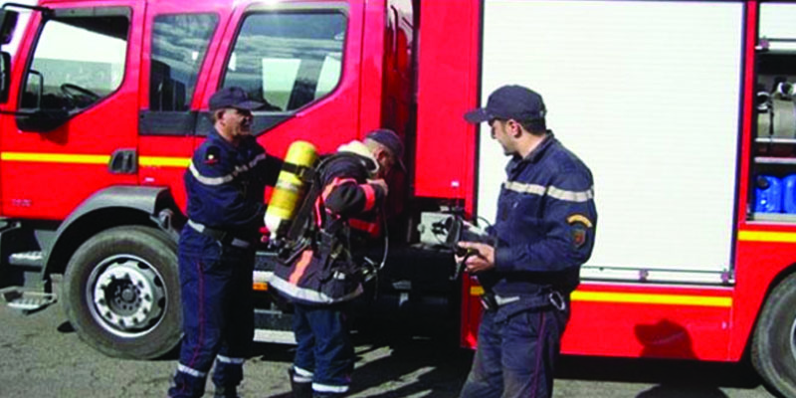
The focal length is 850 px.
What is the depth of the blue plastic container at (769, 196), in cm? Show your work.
Opposite edges: (768, 175), (768, 213)
Real span: about 21.4 cm
Span in pixels = 213 - 175 = 38 px
Depth = focal length * real span / span in pixels = 850 * 21.4 / 38 = 478.7 cm
